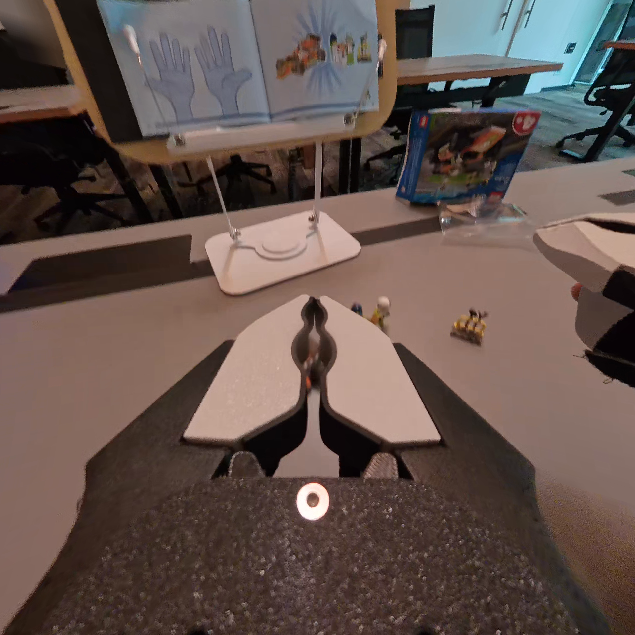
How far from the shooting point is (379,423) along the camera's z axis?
68mm

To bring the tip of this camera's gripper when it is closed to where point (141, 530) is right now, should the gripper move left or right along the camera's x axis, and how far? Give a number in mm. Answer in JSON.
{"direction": "left", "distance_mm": 28}

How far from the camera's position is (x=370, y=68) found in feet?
0.993

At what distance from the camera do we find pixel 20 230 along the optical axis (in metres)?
1.956

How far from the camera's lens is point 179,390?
75 millimetres

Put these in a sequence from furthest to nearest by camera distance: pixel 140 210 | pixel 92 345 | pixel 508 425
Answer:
pixel 140 210
pixel 92 345
pixel 508 425

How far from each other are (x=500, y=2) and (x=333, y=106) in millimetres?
5608

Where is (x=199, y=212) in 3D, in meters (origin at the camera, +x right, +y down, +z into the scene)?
(-0.890, -0.796, 2.012)

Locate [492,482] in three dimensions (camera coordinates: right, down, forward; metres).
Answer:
(0.037, 0.035, 0.056)

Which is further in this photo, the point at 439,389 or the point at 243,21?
the point at 243,21

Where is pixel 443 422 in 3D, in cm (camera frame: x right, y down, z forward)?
(3.2, 2.7, 6.8)

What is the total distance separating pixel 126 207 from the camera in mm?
2092

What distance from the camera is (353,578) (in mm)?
40

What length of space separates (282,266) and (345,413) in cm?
35.0

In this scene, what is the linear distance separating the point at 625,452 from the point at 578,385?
2.42 inches

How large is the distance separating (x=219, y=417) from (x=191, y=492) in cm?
1.9

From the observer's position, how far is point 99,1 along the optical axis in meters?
0.236

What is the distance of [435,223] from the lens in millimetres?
475

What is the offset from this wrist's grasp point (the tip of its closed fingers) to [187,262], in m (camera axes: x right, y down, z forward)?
(-0.205, -0.079, 0.280)

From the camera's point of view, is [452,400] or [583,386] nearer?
[452,400]

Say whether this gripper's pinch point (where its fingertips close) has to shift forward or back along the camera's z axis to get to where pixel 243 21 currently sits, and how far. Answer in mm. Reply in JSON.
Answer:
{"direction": "forward", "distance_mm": 120}

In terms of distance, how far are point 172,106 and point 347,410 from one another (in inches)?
13.73

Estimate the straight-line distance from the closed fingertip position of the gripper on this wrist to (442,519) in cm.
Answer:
10.9

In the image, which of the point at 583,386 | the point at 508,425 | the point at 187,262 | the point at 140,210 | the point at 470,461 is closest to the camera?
the point at 470,461

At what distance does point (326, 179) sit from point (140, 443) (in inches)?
104.22

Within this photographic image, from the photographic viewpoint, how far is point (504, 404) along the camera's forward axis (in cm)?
25.1

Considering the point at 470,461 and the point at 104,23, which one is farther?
the point at 104,23
